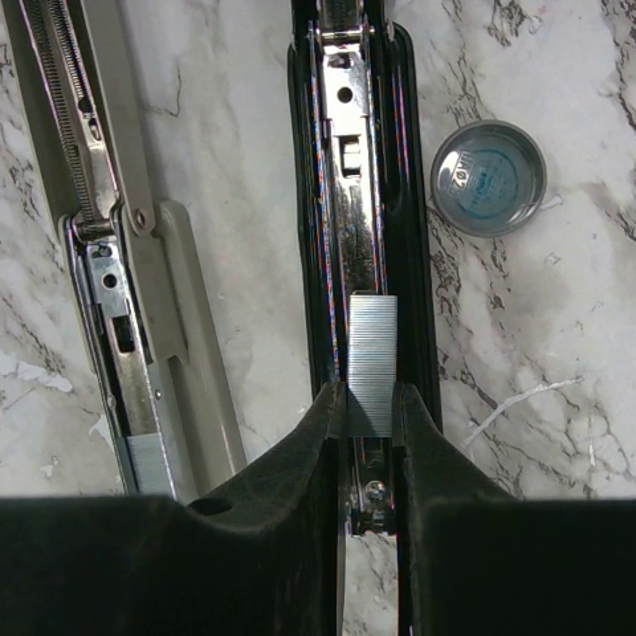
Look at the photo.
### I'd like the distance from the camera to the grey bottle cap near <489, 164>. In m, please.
Approx. 0.162 m

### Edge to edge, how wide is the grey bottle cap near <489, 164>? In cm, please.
Approx. 3.1 cm

